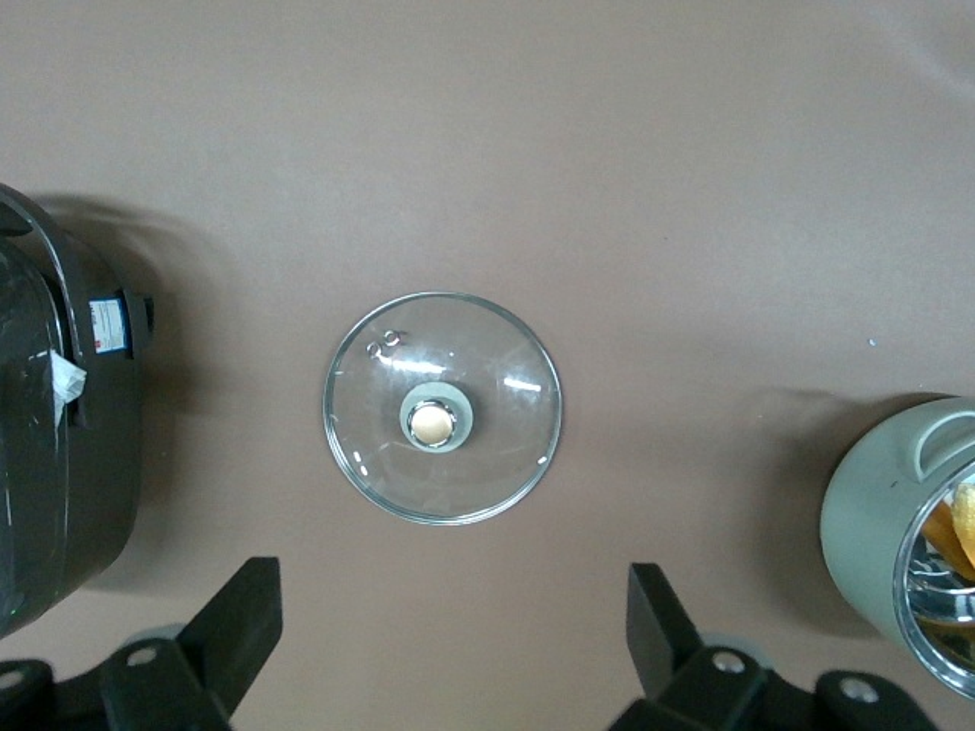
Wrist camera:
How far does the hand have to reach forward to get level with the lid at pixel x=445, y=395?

395 mm

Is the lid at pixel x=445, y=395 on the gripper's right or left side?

Left

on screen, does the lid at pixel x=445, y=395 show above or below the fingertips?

Above

